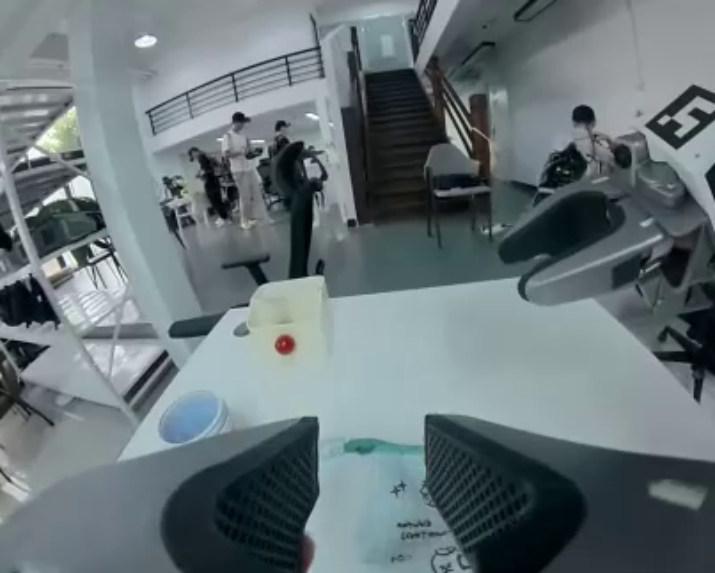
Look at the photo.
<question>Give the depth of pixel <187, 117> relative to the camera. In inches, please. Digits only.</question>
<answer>124.8</answer>
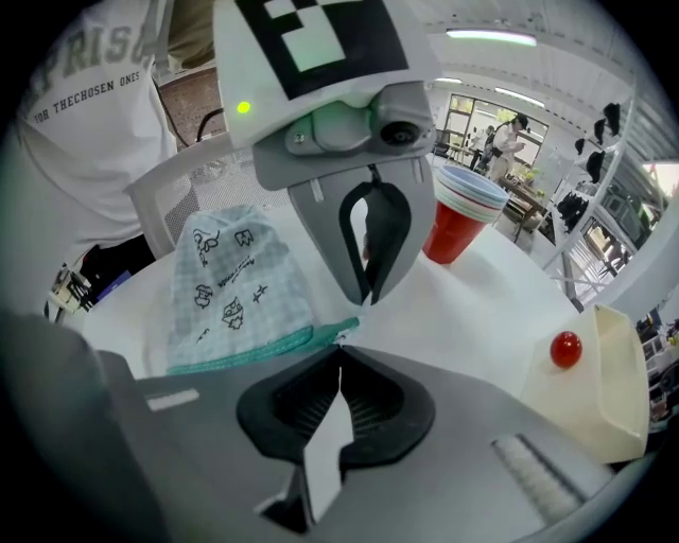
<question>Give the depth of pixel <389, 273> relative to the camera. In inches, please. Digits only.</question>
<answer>4.8</answer>
